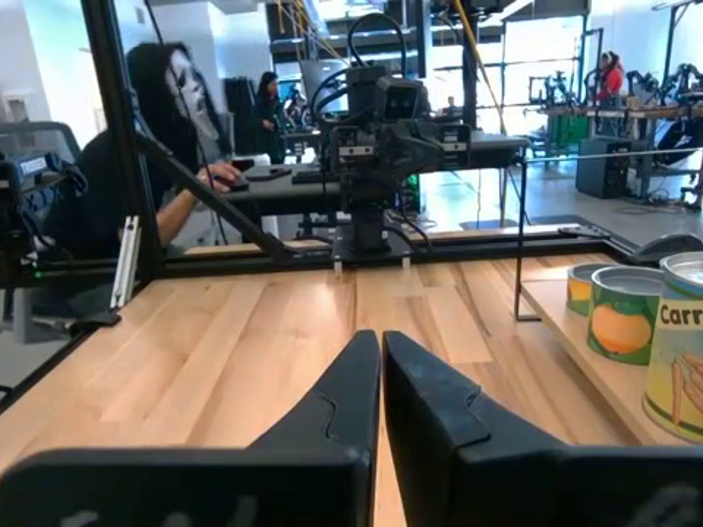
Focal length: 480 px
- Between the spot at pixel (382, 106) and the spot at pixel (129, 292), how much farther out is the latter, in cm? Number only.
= 12.7
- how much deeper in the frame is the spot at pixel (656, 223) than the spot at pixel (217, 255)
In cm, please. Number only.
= 267.1
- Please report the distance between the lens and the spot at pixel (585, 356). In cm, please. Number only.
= 39.0
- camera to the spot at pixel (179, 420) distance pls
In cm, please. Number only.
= 41.6
